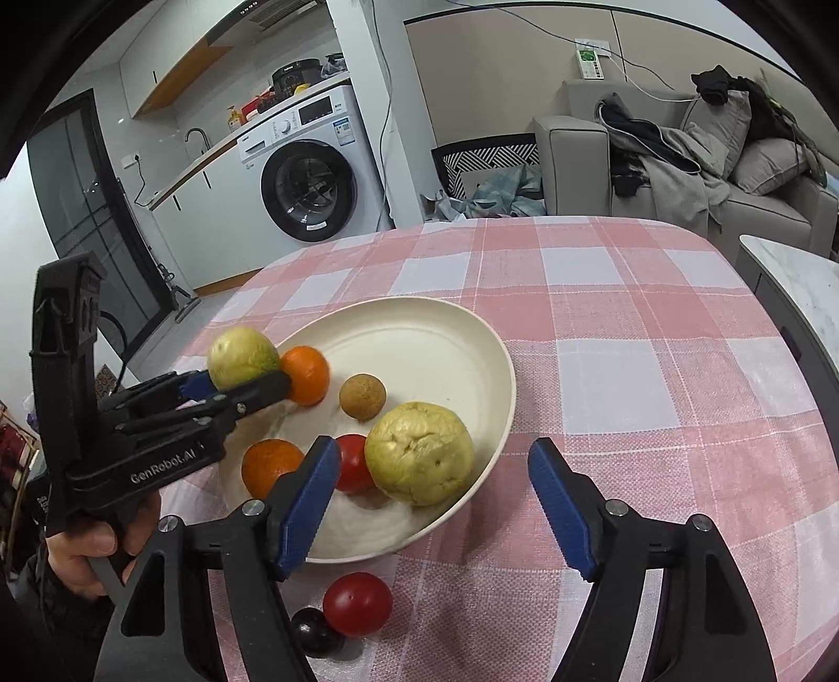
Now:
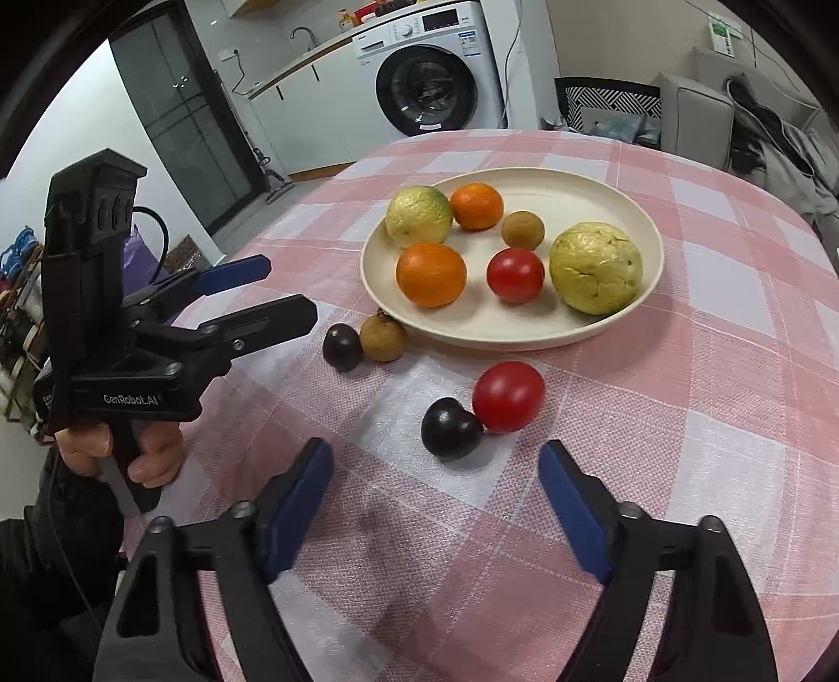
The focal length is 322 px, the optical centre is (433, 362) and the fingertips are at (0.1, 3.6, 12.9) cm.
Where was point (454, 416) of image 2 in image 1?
[313, 626]
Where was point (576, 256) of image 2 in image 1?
[388, 460]
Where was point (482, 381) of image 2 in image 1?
[328, 596]
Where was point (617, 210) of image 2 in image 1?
[469, 333]
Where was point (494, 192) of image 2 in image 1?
[320, 358]
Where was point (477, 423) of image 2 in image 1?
[334, 632]
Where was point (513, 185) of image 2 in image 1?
[363, 322]
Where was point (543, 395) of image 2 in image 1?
[392, 597]
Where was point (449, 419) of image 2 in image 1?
[310, 630]
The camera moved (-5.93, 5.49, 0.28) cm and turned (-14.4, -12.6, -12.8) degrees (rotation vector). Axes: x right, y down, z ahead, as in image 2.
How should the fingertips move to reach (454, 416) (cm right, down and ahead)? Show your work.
In image 1: (313, 626)
Lens distortion: too large to triangulate
Estimated depth ~ 13.1 cm
Right of the camera = (x - centre x) * depth / focal length = (454 - 433) * 13.1 / 322 = 0.9 cm
Down from the camera = (y - centre y) * depth / focal length = (416 - 362) * 13.1 / 322 = 2.2 cm
From the fingertips = (right, down, depth) - fingertips = (0.9, 2.2, 13.1) - (0.1, 3.6, 12.9) = (0.8, -1.4, 0.2) cm
Would closing now pinch that exact spot? maybe
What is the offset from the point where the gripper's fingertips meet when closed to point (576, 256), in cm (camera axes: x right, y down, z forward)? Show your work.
In image 1: (388, 460)
Lens distortion: too large to triangulate
Estimated depth ~ 13.6 cm
Right of the camera ~ 6.8 cm
Down from the camera ~ -5.0 cm
From the fingertips = (right, down, depth) - fingertips = (6.8, -5.0, 13.6) - (0.1, 3.6, 12.9) = (6.7, -8.6, 0.7) cm
Would closing now pinch that exact spot? no
